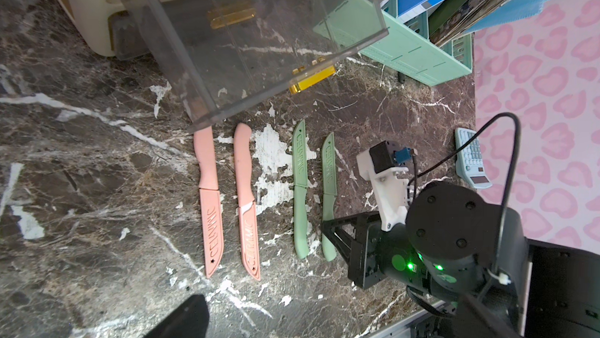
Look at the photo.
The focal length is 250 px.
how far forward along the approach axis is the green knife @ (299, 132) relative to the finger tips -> The green knife @ (299, 132) is 25.9 cm ahead.
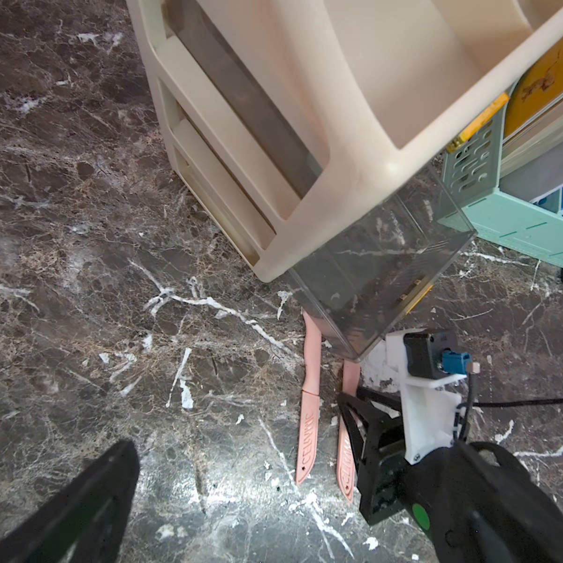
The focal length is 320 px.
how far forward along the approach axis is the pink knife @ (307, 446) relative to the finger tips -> The pink knife @ (307, 446) is 15.8 cm ahead.
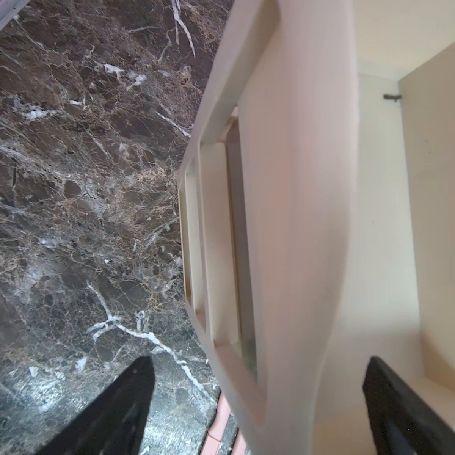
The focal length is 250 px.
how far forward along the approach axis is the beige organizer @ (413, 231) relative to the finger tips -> The beige organizer @ (413, 231) is 5.1 cm ahead.
